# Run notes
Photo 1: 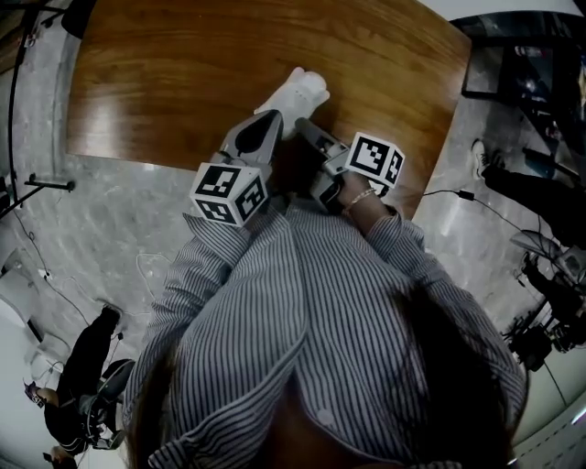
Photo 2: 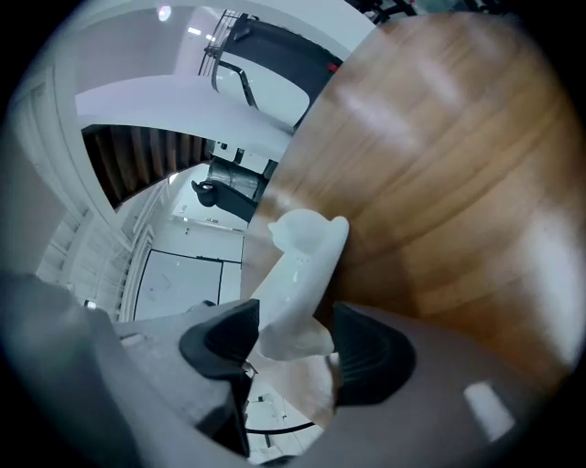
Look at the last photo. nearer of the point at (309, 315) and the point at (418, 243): the point at (418, 243)
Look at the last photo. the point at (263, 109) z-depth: 0.907 metres
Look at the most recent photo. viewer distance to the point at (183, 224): 2.679 metres
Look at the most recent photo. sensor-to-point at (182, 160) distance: 1.961 metres
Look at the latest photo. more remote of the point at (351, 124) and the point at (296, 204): the point at (296, 204)
